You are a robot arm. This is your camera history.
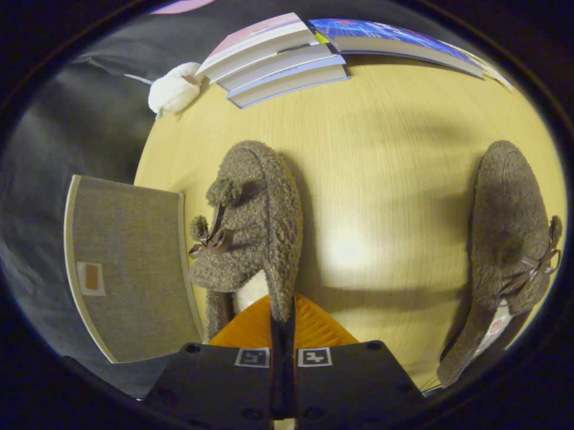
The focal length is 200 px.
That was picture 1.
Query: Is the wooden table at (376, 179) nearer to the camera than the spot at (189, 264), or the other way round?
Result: The wooden table at (376, 179)
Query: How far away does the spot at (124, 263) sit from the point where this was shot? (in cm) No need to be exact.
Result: About 16 centimeters
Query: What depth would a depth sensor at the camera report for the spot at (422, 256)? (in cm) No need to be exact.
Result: About 13 centimeters
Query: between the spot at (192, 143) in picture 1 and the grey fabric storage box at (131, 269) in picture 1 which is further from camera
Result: The spot at (192, 143) in picture 1
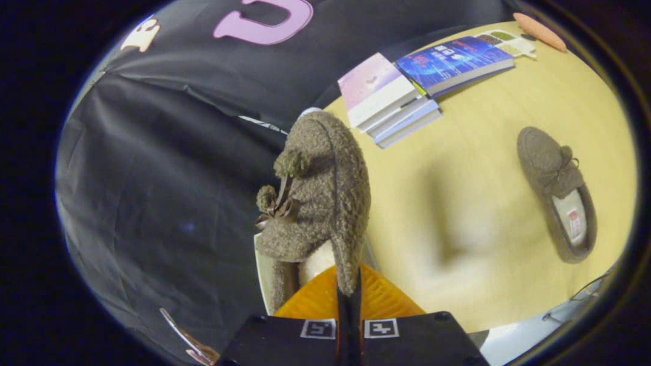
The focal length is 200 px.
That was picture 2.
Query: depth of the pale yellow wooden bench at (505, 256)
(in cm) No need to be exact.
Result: About 19 centimeters
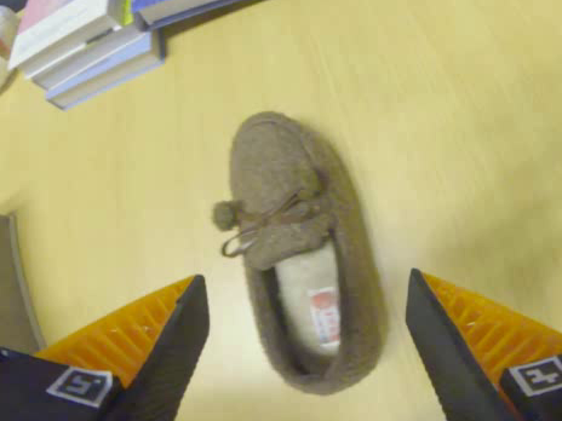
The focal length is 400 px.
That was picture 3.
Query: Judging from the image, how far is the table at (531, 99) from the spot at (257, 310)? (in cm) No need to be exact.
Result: About 29 centimeters
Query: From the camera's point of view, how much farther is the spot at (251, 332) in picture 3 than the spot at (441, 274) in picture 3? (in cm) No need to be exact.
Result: About 4 centimeters
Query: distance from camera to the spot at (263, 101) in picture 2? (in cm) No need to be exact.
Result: About 75 centimeters
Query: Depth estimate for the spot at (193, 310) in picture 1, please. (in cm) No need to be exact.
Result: About 22 centimeters
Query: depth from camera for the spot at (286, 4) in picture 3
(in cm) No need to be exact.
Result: About 38 centimeters
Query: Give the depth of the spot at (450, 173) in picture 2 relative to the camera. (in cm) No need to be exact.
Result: About 30 centimeters
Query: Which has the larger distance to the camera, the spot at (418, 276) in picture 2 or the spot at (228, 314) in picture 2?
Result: The spot at (228, 314) in picture 2
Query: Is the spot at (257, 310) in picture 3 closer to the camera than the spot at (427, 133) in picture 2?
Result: Yes
